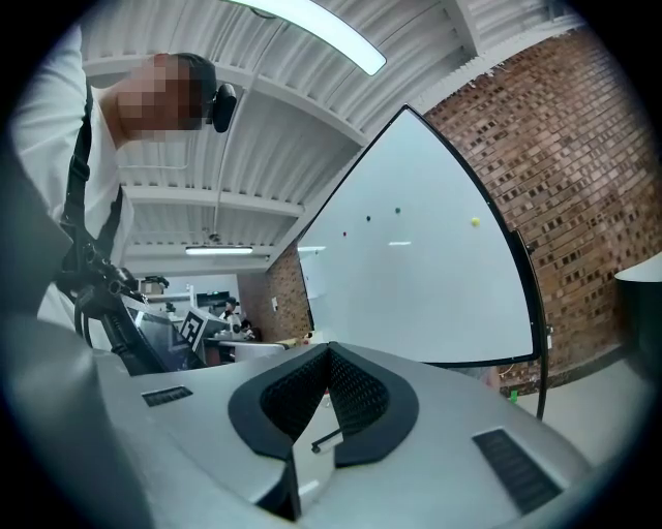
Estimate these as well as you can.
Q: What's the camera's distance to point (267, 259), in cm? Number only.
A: 399
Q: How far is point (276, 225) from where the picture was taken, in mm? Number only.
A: 3090
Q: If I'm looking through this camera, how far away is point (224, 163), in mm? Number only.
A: 1353
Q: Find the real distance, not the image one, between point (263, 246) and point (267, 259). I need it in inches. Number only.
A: 18
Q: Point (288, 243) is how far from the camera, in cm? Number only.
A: 309
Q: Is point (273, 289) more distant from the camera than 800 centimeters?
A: no
